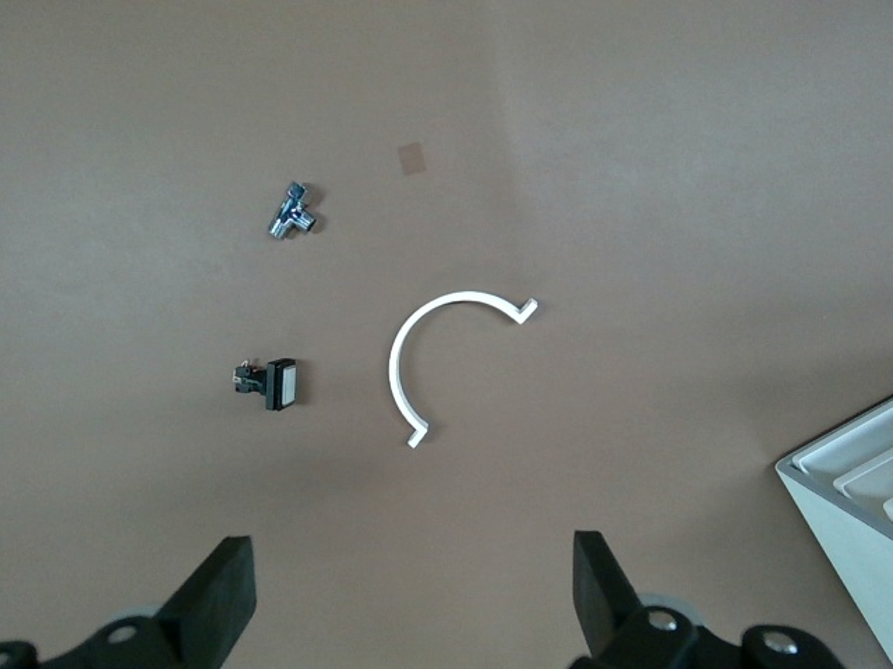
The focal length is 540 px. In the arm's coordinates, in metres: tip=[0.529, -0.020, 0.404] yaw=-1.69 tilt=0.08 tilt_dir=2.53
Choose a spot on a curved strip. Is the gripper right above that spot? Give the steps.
Curved strip: pixel (469, 296)
Where the gripper would land: (455, 339)
Offset right in the image ~ 0.016 m
Offset up in the image ~ 0.046 m
Image right, in the arm's axes = (cos(yaw), sin(yaw)) = (cos(-1.69), sin(-1.69)) = (-0.119, -0.993)
Image up, in the arm's axes = (-sin(yaw), cos(yaw)) = (0.993, -0.119)
Move = offset right * image right + offset up * image up = 0.016 * (-0.119, -0.993) + 0.046 * (0.993, -0.119) = (0.044, -0.021) m
New position = tip + move = (0.529, -0.020) + (0.044, -0.021) = (0.573, -0.041) m
Length of the move = sqrt(0.044**2 + (-0.021)**2) = 0.049 m
Lined up (within 0.02 m)? 0.049 >= 0.02, so no
